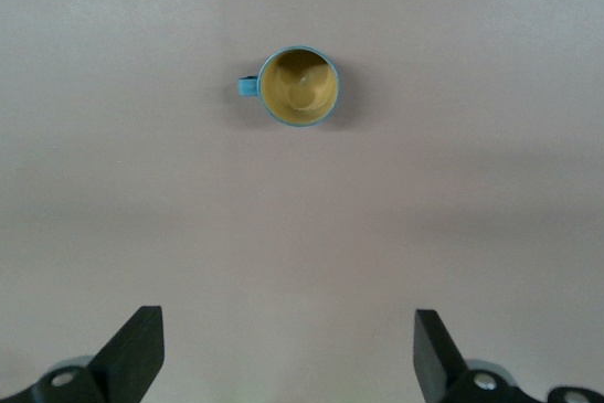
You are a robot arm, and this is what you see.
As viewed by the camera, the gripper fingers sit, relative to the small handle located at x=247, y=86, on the right.
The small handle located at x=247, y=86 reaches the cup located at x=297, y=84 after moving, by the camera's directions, 55 mm to the right, 9 mm up and 35 mm forward.
